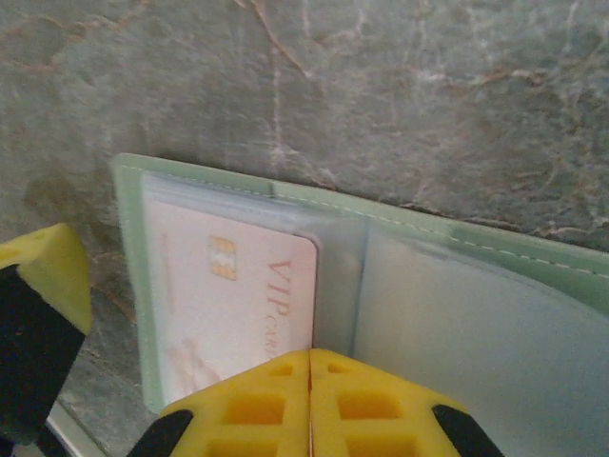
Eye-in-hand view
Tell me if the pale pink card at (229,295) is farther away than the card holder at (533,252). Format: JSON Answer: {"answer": true}
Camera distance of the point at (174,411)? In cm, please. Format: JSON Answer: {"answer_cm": 6.3}
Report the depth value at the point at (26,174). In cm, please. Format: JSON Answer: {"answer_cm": 16.9}
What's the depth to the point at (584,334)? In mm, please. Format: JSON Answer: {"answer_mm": 68}
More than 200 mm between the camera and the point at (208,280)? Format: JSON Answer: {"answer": false}
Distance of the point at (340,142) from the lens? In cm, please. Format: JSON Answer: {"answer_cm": 8.5}
